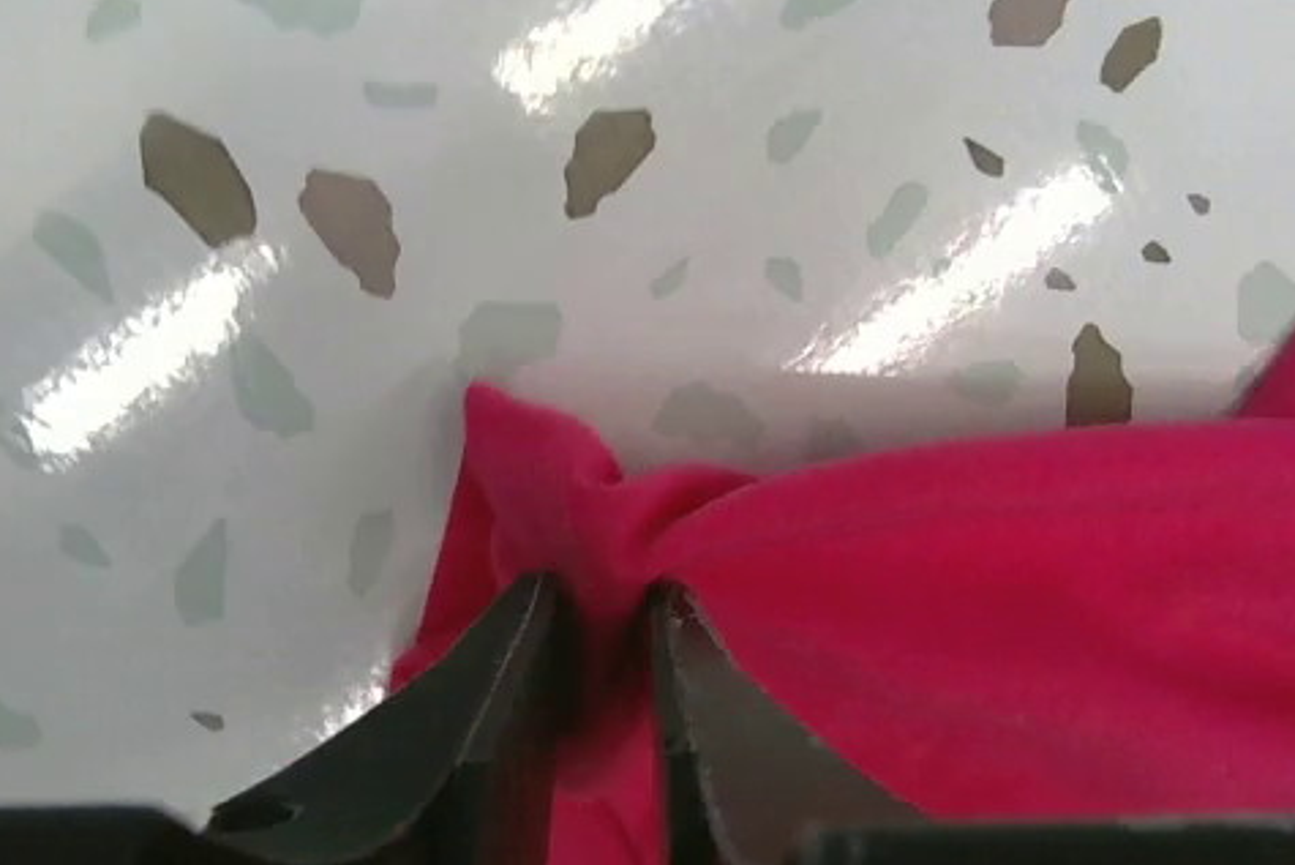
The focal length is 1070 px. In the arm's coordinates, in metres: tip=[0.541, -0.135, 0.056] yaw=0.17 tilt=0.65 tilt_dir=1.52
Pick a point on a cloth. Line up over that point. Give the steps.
Cloth: pixel (1247, 612)
Where the gripper would land: (602, 593)
Error right in the picture ≈ 0.123 m
Error up in the picture ≈ -0.019 m
Picture right, in the arm's axes = (cos(yaw), sin(yaw)) = (cos(0.17), sin(0.17)) = (0.986, 0.169)
Picture up, in the arm's axes = (-sin(yaw), cos(yaw)) = (-0.169, 0.986)
Move = error right · picture right + error up · picture up = 0.123 · (0.986, 0.169) + (-0.019) · (-0.169, 0.986) = (0.124, 0.002) m
Target = tip + move = (0.541, -0.135) + (0.124, 0.002) = (0.665, -0.133) m
Distance to move = √(0.124² + 0.002²) = 0.124 m
Lined up already (within 0.02 m)? 0.124 ≥ 0.02, so no
